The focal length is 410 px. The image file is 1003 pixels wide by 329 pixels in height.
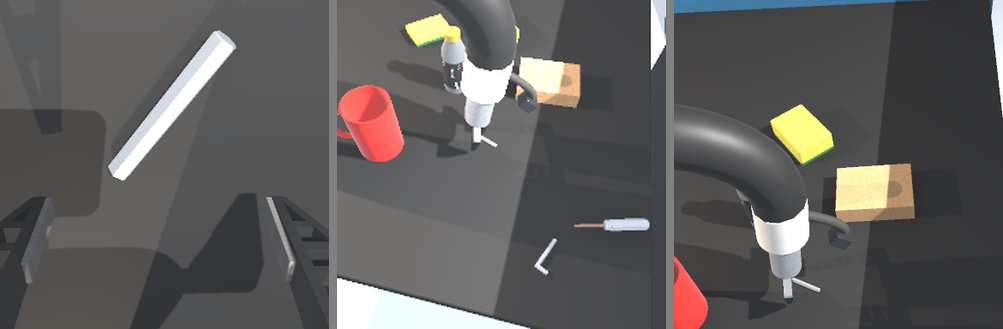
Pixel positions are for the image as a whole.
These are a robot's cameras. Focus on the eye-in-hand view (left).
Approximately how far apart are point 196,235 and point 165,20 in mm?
80

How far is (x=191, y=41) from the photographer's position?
10.1cm

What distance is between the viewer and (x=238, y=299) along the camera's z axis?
0.586 feet

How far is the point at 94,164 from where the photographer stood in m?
0.124

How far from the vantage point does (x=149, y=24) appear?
3.83 inches

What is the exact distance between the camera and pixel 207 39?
10.1cm

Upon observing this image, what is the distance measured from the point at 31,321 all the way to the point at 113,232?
70 mm

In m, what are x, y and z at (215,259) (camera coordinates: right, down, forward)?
(0.020, 0.037, 0.159)

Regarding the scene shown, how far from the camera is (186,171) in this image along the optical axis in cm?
12.8

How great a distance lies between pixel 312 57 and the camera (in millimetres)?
106

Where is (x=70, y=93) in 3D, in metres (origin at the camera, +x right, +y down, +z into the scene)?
(-0.025, -0.019, 0.108)

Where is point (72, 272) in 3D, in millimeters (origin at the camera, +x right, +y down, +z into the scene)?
(-36, 42, 158)

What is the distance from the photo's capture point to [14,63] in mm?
102

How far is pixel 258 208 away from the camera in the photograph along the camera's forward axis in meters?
0.141
